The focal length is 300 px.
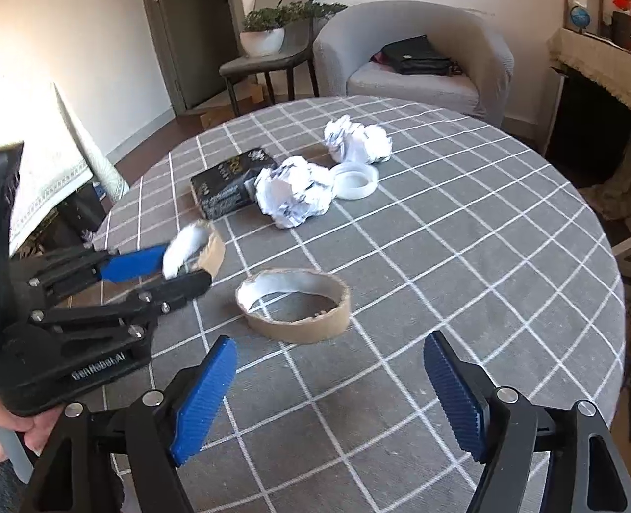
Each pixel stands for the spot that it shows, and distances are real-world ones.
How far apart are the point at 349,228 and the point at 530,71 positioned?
165.2 cm

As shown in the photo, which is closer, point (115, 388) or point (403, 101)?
point (115, 388)

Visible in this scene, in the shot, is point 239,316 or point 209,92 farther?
point 209,92

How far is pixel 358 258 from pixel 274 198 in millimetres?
70

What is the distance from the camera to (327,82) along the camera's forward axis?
3.133ft

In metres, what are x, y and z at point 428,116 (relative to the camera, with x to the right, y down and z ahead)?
(0.139, -0.176, 0.329)

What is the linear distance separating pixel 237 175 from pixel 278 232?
6.2 centimetres

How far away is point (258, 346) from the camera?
15.8 centimetres

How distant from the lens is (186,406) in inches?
2.81

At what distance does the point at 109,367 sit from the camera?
0.096 metres

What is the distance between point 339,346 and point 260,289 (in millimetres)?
57

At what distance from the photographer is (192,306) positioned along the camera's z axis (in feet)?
0.594

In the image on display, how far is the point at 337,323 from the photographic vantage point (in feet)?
0.489

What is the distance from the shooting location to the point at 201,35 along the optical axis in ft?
6.349

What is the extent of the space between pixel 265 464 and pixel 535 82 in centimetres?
181.5

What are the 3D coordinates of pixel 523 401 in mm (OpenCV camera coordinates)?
(56, 40, 60)

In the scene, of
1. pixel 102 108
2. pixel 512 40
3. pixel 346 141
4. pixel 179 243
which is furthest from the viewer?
pixel 102 108

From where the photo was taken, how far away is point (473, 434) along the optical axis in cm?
6.3

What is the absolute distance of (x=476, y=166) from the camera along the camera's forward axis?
247 mm

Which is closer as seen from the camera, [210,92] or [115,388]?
[115,388]

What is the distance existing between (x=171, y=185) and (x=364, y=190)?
0.203 meters

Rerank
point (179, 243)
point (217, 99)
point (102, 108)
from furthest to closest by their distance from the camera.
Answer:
1. point (217, 99)
2. point (102, 108)
3. point (179, 243)

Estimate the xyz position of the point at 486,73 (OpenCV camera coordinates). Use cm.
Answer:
(56.7, -61.7, 75.4)
